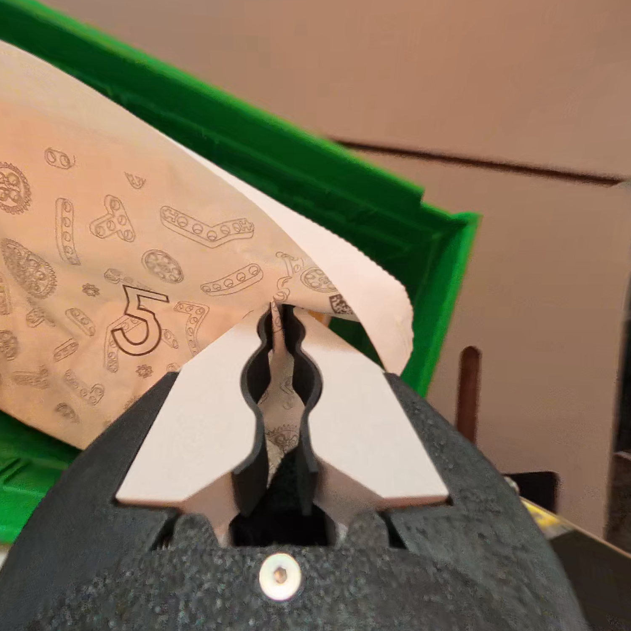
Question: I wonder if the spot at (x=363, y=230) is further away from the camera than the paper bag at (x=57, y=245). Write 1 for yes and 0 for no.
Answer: 1

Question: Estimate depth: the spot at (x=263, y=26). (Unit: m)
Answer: 0.262 m

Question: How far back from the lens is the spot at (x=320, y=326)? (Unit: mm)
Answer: 117 mm

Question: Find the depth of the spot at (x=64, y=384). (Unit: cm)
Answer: 16.6 cm

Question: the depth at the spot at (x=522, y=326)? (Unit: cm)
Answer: 32.5 cm

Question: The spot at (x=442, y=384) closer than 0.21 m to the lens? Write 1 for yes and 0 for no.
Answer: 0

